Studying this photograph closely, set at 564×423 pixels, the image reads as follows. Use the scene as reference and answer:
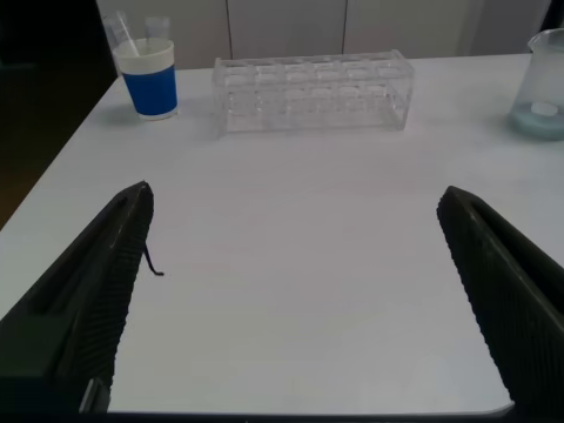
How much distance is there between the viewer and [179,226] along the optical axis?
0.360 m

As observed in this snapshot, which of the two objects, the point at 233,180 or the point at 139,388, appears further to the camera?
the point at 233,180

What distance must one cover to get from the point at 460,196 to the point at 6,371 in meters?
0.111

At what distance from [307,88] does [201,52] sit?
98.0cm

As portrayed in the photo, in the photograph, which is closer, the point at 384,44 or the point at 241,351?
the point at 241,351

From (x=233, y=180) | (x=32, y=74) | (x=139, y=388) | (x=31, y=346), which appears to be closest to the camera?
(x=31, y=346)

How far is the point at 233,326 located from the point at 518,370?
0.221m

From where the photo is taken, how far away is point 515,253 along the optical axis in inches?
3.64

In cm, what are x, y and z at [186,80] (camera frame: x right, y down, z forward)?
(-16.2, -22.1, 63.1)

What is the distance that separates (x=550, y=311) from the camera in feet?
0.245

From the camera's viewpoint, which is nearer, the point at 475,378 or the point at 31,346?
the point at 31,346

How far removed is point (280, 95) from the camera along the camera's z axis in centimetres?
46.9

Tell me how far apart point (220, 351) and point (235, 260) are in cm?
8.4

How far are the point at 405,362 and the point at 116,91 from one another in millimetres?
576

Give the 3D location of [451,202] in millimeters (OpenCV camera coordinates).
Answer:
(49, -3, 112)

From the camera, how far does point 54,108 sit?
234.2 centimetres

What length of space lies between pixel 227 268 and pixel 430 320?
162 millimetres

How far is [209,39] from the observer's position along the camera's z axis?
1283 millimetres

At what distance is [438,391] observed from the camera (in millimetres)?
245

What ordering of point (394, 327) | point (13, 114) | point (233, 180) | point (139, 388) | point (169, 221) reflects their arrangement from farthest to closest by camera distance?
point (13, 114)
point (233, 180)
point (169, 221)
point (394, 327)
point (139, 388)

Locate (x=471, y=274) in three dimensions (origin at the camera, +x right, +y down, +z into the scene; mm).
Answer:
(49, 16, 101)

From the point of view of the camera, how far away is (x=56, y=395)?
0.062 metres

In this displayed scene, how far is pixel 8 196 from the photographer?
166.5cm
